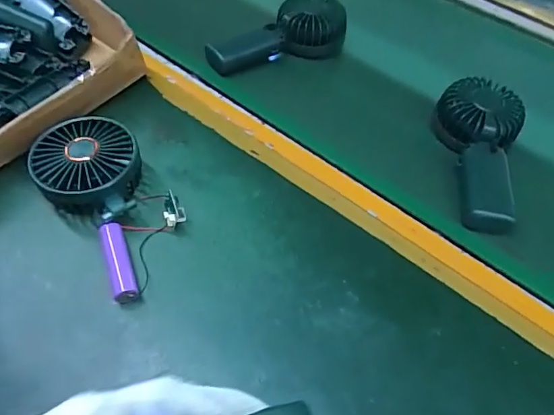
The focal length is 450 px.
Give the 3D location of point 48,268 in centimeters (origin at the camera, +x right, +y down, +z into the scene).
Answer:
(-18.6, 5.0, 37.0)

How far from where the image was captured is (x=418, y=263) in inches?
15.11

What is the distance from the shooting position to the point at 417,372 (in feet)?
1.094

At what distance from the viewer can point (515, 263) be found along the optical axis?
0.403m

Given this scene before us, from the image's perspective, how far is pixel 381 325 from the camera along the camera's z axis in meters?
0.355

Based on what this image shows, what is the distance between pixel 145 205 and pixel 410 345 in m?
0.252

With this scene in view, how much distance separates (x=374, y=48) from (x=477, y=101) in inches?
9.10

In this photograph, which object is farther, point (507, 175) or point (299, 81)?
point (299, 81)

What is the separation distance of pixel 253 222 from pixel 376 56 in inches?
14.52

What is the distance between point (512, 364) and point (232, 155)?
11.65 inches

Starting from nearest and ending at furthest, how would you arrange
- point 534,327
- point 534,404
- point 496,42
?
point 534,404, point 534,327, point 496,42

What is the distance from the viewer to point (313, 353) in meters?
0.340

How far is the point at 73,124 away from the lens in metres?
0.405

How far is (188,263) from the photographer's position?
1.233 feet

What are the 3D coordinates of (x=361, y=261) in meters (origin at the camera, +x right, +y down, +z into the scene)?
(0.071, 0.045, 0.382)

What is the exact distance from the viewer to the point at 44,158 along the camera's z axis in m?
0.375

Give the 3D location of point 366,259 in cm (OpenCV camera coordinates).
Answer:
(7.5, 4.4, 38.3)

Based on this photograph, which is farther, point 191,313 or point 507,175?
point 507,175

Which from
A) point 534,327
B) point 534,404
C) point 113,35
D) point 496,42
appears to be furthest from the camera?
point 496,42

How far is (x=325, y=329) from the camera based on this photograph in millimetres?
351

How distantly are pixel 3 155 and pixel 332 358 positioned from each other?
329 mm

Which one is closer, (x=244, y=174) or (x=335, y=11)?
(x=244, y=174)

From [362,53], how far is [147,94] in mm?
314
